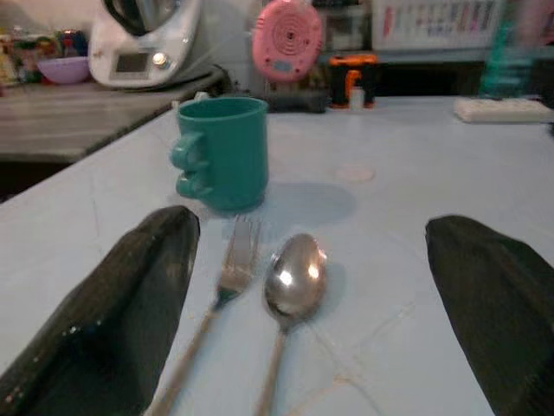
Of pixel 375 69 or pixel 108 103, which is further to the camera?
pixel 108 103

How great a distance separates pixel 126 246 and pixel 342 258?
0.21m

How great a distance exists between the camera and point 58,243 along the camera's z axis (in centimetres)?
29.9

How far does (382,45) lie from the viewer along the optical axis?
65.1 centimetres

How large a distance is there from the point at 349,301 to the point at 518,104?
1.591 ft

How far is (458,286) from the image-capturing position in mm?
85

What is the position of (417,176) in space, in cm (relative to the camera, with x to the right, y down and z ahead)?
(15.3, -2.8, 37.9)

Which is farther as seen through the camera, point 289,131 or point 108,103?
point 108,103

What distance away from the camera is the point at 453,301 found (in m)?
0.09

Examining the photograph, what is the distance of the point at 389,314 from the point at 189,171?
17.9 cm

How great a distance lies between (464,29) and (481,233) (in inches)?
26.84

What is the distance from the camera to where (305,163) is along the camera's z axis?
0.42 m

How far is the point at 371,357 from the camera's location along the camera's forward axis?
0.19 meters

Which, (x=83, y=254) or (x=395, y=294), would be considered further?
(x=83, y=254)

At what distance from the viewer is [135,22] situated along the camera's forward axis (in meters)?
0.84

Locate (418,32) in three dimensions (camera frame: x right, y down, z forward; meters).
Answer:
(0.256, -0.306, 0.629)

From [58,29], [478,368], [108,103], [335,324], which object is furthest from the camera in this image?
[58,29]

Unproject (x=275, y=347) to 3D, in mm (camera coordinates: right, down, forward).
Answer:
(-1, 82, 197)

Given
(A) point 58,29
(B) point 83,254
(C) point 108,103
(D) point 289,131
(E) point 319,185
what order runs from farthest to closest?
1. (A) point 58,29
2. (C) point 108,103
3. (D) point 289,131
4. (E) point 319,185
5. (B) point 83,254

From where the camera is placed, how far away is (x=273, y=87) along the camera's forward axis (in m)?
0.68

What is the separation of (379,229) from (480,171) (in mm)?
175

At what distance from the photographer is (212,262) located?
26.6cm

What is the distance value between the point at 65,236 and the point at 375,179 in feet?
1.00
